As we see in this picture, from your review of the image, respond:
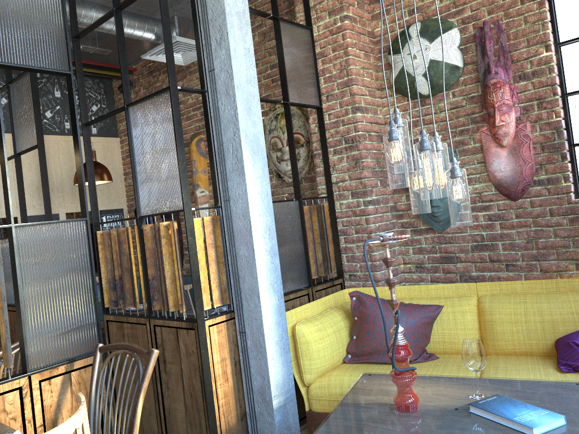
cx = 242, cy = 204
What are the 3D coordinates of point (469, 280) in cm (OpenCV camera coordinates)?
(154, 51, 338)

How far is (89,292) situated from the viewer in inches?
87.2

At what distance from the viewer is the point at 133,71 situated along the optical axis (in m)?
5.89

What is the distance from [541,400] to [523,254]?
145 centimetres

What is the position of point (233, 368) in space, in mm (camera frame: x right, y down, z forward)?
(-45, 919, 2780)

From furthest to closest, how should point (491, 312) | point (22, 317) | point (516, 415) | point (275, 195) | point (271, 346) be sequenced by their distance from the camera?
point (275, 195) > point (491, 312) > point (271, 346) > point (22, 317) > point (516, 415)

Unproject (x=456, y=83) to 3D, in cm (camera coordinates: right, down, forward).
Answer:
(144, -81, 336)

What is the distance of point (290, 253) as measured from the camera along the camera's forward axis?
3.26 meters

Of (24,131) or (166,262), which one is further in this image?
(24,131)

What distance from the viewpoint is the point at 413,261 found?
3642 mm

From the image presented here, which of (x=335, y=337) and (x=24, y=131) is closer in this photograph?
(x=335, y=337)

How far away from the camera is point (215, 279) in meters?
2.76

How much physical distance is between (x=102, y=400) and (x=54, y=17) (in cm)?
165

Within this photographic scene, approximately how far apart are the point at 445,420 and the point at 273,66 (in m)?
3.32

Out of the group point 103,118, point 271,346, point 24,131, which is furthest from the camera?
point 24,131

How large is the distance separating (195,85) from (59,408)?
3.74 m

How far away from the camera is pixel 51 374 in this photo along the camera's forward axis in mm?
2042

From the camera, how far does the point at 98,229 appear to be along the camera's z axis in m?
3.32

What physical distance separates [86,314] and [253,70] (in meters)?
1.57

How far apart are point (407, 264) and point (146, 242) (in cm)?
196

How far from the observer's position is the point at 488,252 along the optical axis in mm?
3295

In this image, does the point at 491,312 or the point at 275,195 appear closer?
the point at 491,312

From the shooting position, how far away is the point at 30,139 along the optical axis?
12.8 ft
